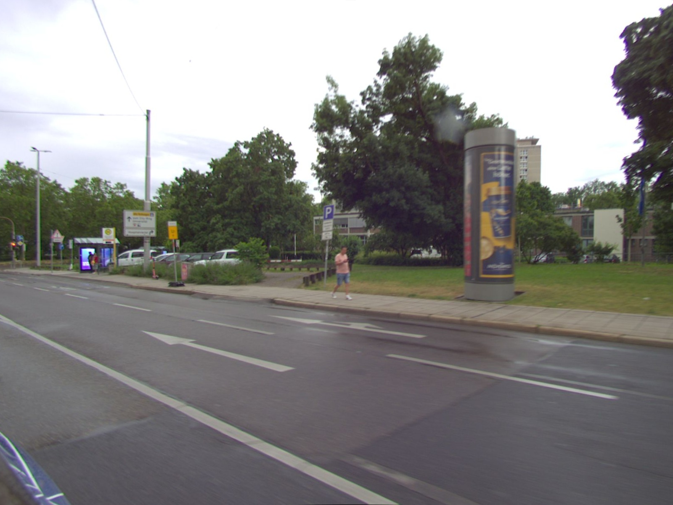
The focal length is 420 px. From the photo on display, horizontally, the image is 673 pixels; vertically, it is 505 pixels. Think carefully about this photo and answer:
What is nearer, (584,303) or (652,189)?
(584,303)

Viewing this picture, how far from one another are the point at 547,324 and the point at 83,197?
3265 inches

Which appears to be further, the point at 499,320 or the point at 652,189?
the point at 652,189

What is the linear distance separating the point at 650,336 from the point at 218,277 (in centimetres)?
1772

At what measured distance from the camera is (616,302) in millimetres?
9803

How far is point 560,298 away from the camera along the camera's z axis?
35.5 ft

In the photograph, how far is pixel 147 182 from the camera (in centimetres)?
2808

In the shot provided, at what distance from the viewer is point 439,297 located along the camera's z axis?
41.2ft

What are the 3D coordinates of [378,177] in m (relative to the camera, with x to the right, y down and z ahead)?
(2.30, -3.93, 22.58)

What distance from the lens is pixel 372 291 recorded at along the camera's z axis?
47.6 ft

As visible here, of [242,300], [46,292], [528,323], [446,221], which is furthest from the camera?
[446,221]

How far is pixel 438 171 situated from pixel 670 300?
1919 centimetres

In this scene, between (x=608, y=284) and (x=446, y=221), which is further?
(x=446, y=221)

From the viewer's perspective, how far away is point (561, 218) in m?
35.9

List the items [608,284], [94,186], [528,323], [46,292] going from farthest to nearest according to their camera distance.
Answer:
[94,186]
[46,292]
[608,284]
[528,323]

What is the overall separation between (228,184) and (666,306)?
6070cm

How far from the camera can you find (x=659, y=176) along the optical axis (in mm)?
18507

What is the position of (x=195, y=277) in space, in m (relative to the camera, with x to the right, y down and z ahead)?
(-7.33, 1.26, 22.25)

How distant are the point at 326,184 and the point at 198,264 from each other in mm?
8431

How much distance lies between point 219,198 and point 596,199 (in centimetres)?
6829

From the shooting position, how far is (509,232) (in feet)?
38.1

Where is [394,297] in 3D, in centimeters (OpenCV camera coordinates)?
(182, 136, 1309)

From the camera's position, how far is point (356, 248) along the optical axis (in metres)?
46.3
